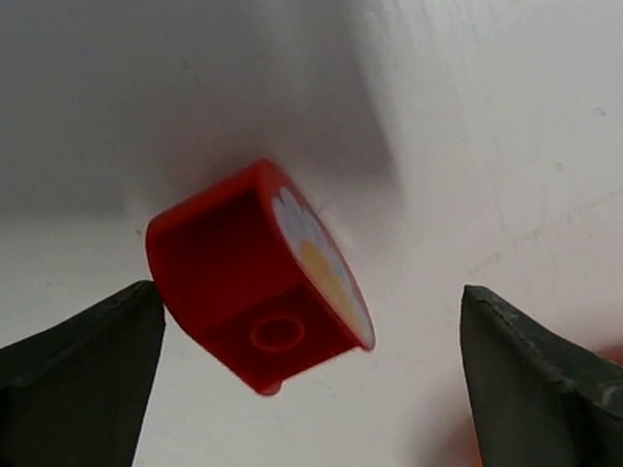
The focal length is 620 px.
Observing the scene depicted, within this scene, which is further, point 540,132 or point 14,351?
point 540,132

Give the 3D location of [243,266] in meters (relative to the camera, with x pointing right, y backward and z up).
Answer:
(-0.016, -0.144, -0.008)

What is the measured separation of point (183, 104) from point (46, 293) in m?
0.08

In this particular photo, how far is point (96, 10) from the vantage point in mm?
136

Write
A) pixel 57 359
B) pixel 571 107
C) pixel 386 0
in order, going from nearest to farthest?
pixel 57 359, pixel 386 0, pixel 571 107

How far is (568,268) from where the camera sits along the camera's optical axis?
8.67 inches

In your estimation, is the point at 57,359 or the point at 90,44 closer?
the point at 57,359

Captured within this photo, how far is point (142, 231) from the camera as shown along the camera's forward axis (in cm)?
17.9

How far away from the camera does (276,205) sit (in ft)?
0.48

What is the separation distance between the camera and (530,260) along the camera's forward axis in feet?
0.70

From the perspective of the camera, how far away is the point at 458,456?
0.30 metres

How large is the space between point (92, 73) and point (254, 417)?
0.514 feet

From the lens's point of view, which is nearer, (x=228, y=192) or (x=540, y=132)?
(x=228, y=192)

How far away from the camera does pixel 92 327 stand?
111 mm

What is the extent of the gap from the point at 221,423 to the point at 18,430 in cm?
17.4

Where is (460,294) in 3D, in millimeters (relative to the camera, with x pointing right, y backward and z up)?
(53, -220, -22)

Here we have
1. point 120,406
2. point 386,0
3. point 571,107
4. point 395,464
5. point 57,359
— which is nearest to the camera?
point 57,359

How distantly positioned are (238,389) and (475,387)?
125 millimetres

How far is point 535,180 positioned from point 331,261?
71 millimetres

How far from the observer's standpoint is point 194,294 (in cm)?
14.7

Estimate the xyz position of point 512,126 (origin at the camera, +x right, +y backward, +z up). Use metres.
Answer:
(0.057, -0.175, 0.031)

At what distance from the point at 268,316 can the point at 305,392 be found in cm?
10.5

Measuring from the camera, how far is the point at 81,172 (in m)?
0.16
